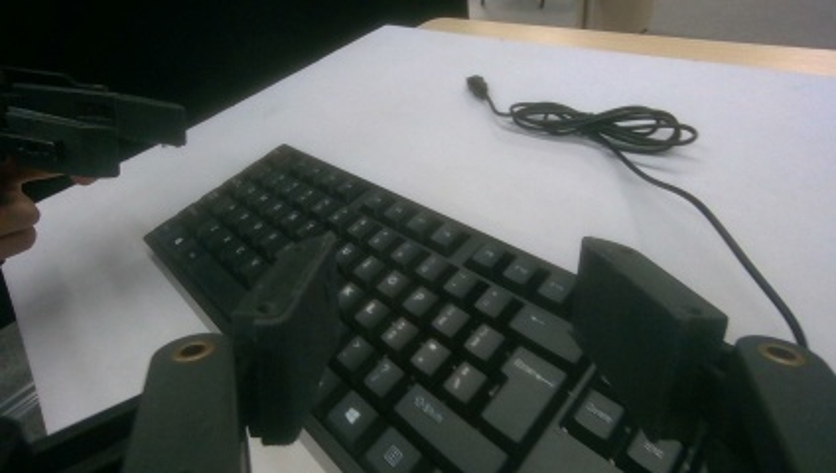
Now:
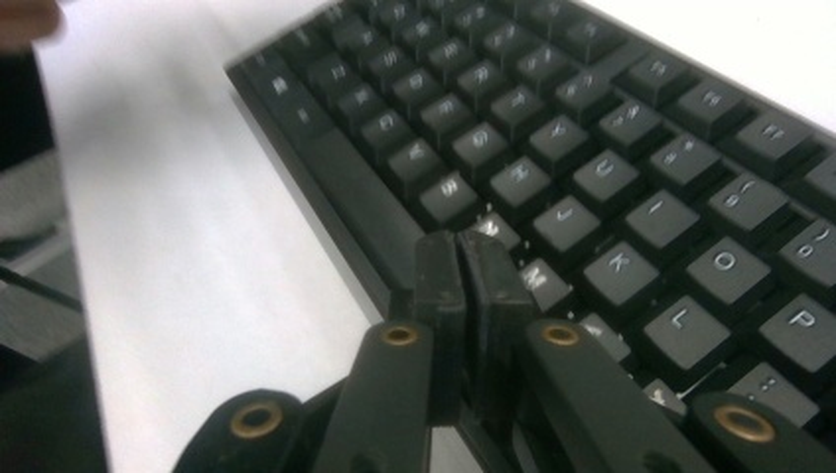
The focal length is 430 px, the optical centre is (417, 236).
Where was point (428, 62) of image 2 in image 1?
[266, 215]
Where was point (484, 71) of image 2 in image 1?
[294, 215]
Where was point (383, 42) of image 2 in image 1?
[241, 208]
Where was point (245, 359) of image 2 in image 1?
hidden
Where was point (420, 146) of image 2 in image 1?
[257, 259]
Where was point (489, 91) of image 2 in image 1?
[296, 225]
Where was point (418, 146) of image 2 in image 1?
[256, 259]
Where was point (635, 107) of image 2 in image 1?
[364, 220]
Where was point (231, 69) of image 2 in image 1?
[147, 236]
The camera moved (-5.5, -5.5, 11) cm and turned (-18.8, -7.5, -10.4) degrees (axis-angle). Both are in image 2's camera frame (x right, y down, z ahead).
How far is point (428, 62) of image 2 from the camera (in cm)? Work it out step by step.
In image 1: (266, 215)
Lens distortion: small
Corrected for the turn = (266, 215) rotated by (18.8, 7.5, 10.4) degrees = (337, 46)
Disparity in x = 337 − 428 = -91 px
Pixels from centre = 337 − 417 = -80 px
Depth = (focal length × move right − pixels from centre × move ahead) ÷ disparity = (430 × (-5.5) − (-80) × 11) ÷ (-91) = (-2365 − (-880)) ÷ (-91) = -1485 ÷ (-91) = 16.3 cm
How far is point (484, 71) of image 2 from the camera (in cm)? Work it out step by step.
In image 1: (294, 215)
Lens distortion: small
Corrected for the turn = (294, 215) rotated by (18.8, 7.5, 10.4) degrees = (365, 51)
Disparity in x = 365 − 484 = -119 px
Pixels from centre = 365 − 417 = -52 px
Depth = (focal length × move right − pixels from centre × move ahead) ÷ disparity = (430 × (-5.5) − (-52) × 11) ÷ (-119) = (-2365 − (-572)) ÷ (-119) = -1793 ÷ (-119) = 15.1 cm
